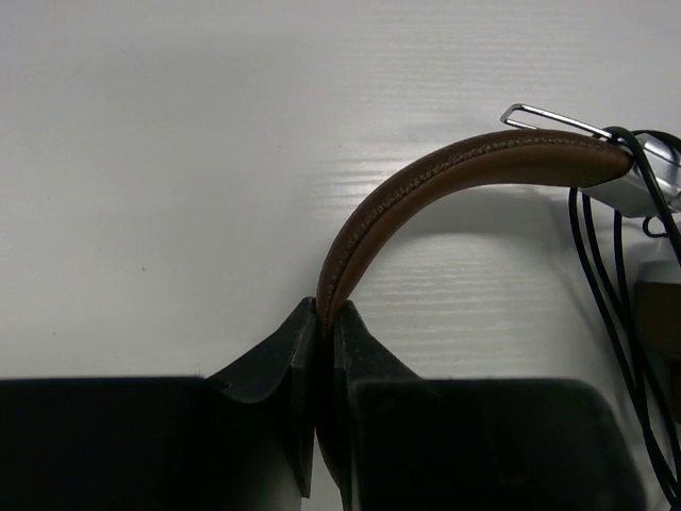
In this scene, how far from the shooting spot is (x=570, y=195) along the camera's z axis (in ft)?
0.539

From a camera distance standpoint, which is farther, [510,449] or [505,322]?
[505,322]

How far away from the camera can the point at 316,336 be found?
0.403ft

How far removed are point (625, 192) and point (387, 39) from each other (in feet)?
0.359

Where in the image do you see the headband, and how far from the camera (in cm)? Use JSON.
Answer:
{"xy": [367, 228], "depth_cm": 12.0}

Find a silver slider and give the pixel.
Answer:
(545, 116)

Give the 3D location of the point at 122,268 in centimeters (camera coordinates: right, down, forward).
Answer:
(-8.6, 0.3, 16.2)

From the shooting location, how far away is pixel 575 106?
0.172 metres

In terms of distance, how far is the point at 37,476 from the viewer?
1.15 inches

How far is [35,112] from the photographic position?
0.168 metres

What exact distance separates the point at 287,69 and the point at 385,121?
0.046 meters

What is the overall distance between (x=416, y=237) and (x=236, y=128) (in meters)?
0.085

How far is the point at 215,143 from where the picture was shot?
0.168m

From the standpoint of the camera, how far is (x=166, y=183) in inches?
6.53

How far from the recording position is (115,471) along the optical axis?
30 mm

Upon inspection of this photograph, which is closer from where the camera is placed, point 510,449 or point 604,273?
point 510,449

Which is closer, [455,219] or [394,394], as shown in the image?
[394,394]

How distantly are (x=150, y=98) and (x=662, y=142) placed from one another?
18.3 centimetres

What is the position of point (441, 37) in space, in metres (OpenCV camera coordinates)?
(0.041, -0.094, 0.175)
